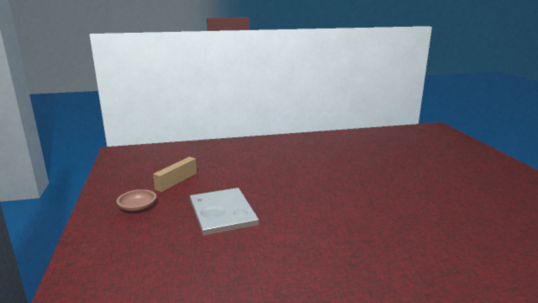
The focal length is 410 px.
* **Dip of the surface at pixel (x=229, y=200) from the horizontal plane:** 0°
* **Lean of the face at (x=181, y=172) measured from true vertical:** 0°
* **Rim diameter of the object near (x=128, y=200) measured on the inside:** 5.8 centimeters
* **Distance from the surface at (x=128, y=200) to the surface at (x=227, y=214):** 19.3 centimeters
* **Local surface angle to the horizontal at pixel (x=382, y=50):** 90°
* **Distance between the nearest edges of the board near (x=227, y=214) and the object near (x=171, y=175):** 6.8 centimeters
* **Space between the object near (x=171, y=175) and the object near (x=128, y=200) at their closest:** 2.7 centimeters
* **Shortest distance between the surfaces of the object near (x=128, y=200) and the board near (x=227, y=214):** 5.9 centimeters
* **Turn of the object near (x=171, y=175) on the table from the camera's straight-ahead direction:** 32°
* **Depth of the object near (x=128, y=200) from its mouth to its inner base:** 1.2 centimeters
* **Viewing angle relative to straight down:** 68°
